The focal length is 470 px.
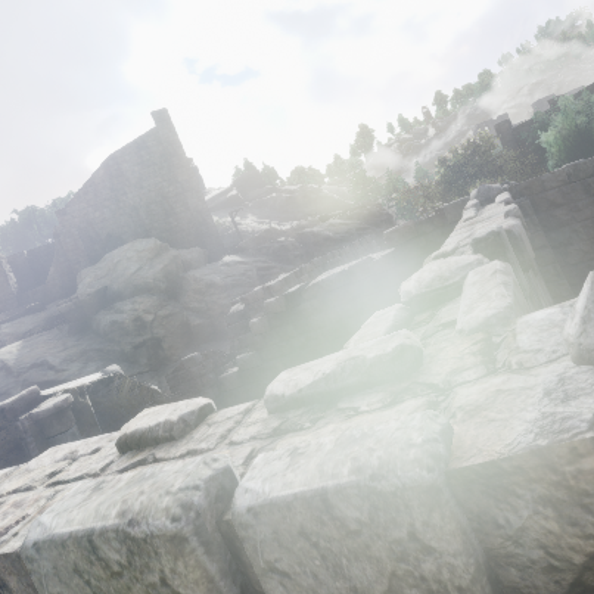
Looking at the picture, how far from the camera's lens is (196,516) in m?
1.23

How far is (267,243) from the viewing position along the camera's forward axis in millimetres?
36127

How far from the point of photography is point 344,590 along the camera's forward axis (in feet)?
3.62

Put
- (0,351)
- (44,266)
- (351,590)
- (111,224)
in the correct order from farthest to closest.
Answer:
(44,266) → (111,224) → (0,351) → (351,590)

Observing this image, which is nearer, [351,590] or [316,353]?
[351,590]

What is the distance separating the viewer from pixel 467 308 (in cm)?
168

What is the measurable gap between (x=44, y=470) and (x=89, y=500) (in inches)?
46.4

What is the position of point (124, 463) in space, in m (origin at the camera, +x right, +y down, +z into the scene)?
(-0.65, 0.62, 2.04)

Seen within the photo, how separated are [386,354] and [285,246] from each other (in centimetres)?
3433

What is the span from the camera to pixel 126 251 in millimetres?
33780

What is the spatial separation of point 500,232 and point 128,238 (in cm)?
3860

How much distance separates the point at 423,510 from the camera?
966 millimetres

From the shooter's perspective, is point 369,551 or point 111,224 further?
point 111,224

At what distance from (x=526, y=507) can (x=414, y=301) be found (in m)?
1.41

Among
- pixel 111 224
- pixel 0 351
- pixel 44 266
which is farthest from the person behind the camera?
pixel 44 266

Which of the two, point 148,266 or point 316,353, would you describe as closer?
point 316,353

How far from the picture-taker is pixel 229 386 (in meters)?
14.0

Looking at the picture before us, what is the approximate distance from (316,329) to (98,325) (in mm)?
22244

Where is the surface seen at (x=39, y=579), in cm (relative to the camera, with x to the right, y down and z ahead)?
(-68, 74, 149)

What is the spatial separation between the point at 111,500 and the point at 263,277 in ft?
106

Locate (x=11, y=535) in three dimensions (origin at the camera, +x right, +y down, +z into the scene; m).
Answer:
(-0.94, 0.78, 1.84)

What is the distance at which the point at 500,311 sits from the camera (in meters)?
1.53

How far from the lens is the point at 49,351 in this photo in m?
30.0
